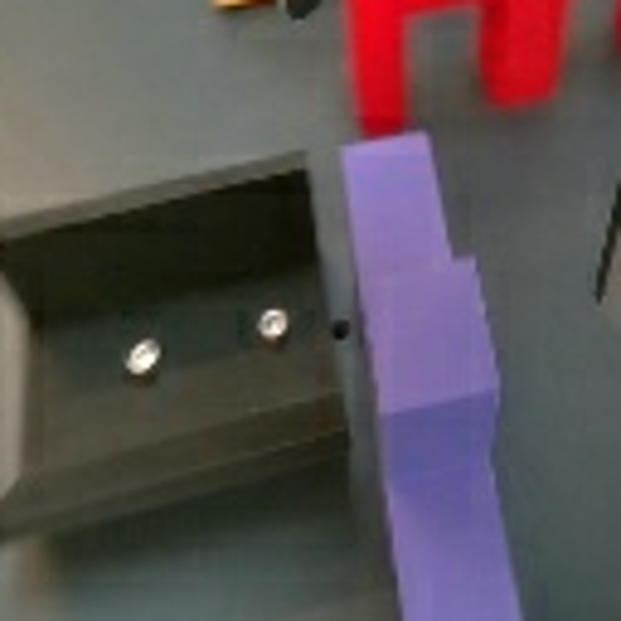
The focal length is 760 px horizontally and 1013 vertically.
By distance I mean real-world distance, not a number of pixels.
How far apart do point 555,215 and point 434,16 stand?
10.7cm

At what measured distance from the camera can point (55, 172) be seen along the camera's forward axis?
1.180ft

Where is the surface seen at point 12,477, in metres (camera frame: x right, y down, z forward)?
(-0.110, 0.047, 0.303)

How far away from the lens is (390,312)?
196 mm

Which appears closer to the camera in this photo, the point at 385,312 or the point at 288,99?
the point at 385,312

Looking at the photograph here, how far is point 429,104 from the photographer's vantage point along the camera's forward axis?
354 mm

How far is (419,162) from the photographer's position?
0.256 m

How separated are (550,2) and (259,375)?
170 millimetres

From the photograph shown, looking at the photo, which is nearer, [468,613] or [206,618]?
[468,613]

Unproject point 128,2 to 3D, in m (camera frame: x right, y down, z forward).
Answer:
(-0.092, -0.119, 0.400)

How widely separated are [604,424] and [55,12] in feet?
1.009

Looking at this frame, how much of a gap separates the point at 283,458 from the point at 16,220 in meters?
0.119

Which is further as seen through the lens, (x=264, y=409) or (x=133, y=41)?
(x=133, y=41)

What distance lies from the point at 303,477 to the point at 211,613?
48mm

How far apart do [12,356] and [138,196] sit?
0.082 meters

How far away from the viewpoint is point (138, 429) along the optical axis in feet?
0.973

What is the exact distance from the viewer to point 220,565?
0.279 meters

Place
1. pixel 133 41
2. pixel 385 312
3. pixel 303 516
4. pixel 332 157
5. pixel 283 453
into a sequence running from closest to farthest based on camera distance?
pixel 385 312 → pixel 283 453 → pixel 303 516 → pixel 332 157 → pixel 133 41

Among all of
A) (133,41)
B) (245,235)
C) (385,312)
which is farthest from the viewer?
(133,41)

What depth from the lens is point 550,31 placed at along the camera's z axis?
32.2 cm

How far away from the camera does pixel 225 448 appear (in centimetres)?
26.5

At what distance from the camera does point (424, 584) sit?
201mm

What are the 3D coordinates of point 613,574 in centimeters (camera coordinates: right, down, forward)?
(10.8, 7.1, 26.0)
